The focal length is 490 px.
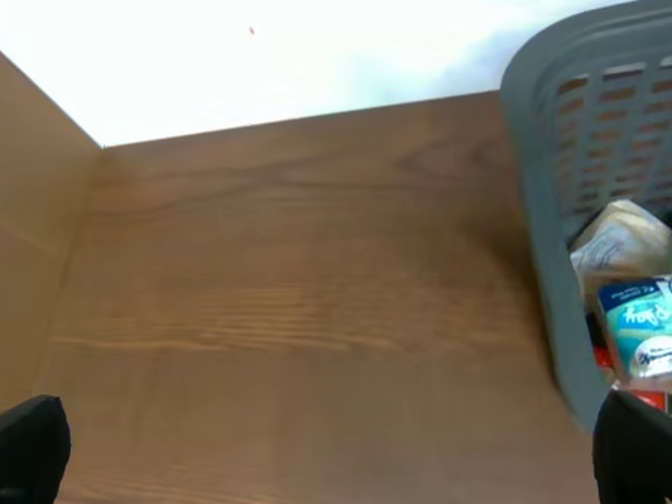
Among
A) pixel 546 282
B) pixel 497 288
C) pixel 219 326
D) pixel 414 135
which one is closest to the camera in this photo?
pixel 546 282

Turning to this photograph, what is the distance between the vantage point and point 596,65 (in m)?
0.370

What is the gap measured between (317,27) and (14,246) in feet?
1.636

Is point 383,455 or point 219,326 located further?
point 219,326

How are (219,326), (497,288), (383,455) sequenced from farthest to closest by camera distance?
(219,326) → (497,288) → (383,455)

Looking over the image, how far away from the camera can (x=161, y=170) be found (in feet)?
2.546

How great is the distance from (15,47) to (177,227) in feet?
1.059

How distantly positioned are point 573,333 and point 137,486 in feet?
1.723

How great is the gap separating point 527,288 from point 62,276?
65.4cm

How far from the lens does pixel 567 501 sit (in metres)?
0.465

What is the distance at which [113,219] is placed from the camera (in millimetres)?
754

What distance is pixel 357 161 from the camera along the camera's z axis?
0.690 m

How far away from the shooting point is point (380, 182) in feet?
2.185

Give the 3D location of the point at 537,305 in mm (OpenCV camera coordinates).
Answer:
(219, 58, 548)

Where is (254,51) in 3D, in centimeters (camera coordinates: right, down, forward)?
(-10.8, -26.2, 63.1)

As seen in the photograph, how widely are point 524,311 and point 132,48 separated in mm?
587

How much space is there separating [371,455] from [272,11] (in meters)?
0.518

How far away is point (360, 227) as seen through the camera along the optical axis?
0.643 meters

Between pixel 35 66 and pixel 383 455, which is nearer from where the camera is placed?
pixel 383 455

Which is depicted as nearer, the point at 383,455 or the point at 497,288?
the point at 383,455

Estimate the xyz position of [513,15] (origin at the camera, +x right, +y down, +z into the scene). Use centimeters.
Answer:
(20.4, -27.3, 57.7)

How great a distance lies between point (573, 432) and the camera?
48.8 centimetres

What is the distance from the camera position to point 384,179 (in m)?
0.666
